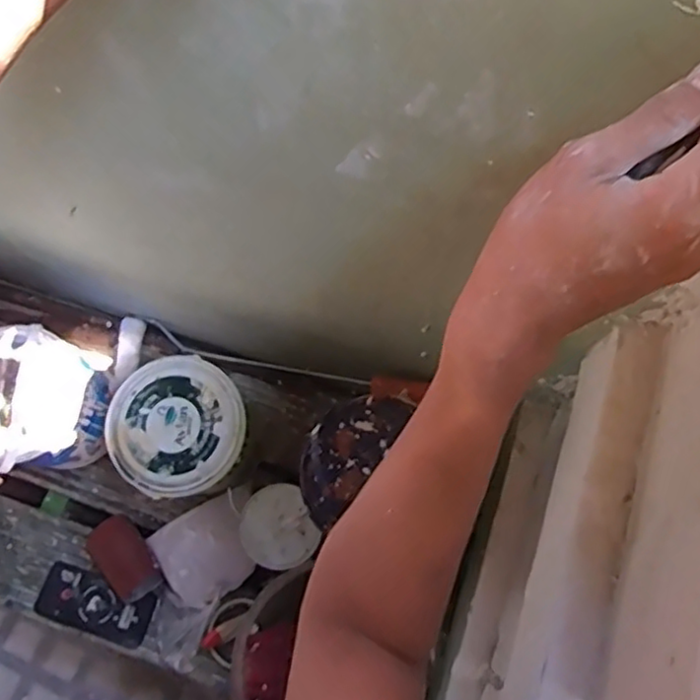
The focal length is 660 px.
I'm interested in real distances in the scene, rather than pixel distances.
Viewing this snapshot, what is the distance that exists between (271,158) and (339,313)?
0.971ft

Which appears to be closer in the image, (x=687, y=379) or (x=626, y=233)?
(x=626, y=233)

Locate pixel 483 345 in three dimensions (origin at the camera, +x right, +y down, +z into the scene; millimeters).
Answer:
(60, -2, 296)

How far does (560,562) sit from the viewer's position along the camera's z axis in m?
0.500

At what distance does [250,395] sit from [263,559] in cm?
28.7

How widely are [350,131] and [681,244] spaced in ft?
0.836

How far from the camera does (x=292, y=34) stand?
1.245 ft

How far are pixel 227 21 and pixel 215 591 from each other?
2.464 ft

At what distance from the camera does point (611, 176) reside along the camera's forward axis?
26.5 cm

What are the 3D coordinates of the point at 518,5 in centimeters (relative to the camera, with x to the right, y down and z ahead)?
(7.9, -16.2, 31.2)

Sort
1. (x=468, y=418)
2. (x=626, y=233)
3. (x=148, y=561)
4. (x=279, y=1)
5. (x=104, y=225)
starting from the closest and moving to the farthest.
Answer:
(x=626, y=233) < (x=468, y=418) < (x=279, y=1) < (x=104, y=225) < (x=148, y=561)

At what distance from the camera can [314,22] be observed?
36.5 cm

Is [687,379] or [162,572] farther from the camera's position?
[162,572]

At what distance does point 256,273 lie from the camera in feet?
2.544

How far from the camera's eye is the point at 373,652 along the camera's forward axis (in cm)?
37.8

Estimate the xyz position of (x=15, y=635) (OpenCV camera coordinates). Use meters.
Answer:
(-0.704, 0.601, 1.396)

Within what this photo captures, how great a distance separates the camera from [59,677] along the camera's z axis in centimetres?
138.6

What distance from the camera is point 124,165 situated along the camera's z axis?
23.91 inches

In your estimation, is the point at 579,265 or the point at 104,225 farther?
the point at 104,225

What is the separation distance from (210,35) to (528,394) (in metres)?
0.555

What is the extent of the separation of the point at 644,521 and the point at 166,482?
0.584 m

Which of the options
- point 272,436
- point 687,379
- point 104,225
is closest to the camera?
point 687,379

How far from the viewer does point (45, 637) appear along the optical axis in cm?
140.5
